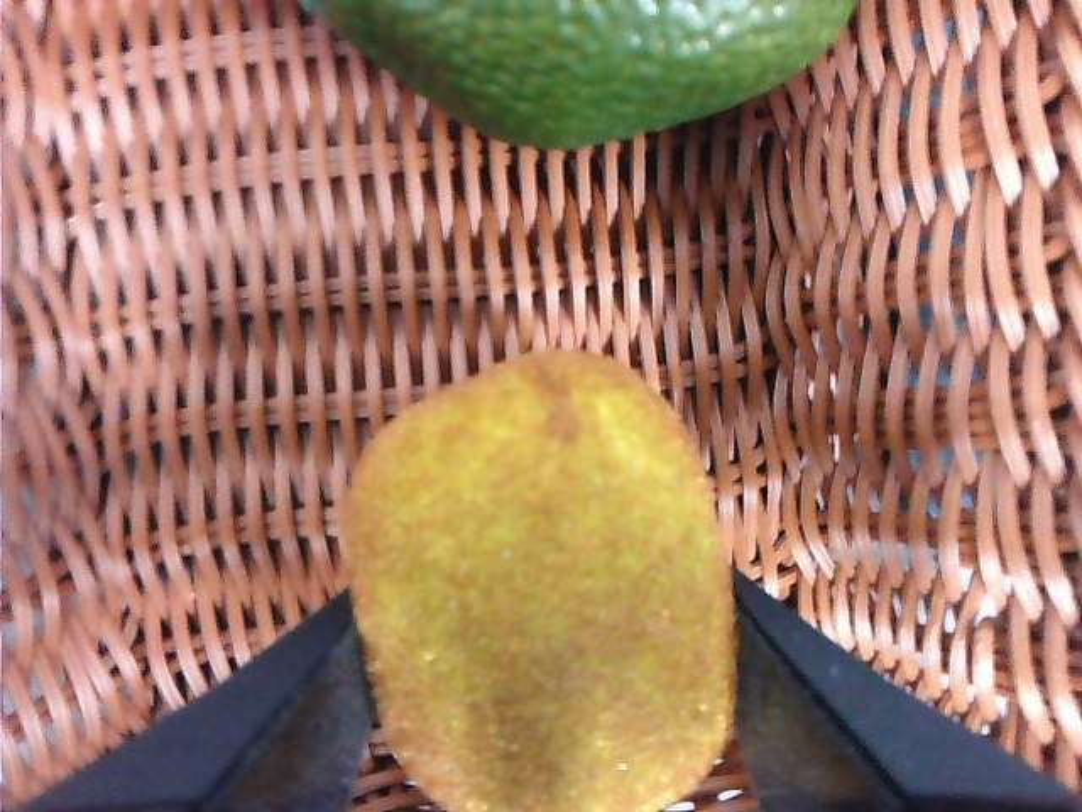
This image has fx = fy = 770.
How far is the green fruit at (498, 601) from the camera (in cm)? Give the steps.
Actual size ~ 5.1 cm
Edges: (361, 629), (723, 557)
Size in pixels = sqrt((723 - 361)**2 + (629 - 557)**2) = 369 px
Distance from the camera = focal length * actual size / size in pixels = 770 * 5.1 / 369 = 10.6 cm
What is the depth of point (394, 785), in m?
0.150
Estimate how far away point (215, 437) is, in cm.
14.7
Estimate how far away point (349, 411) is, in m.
0.146
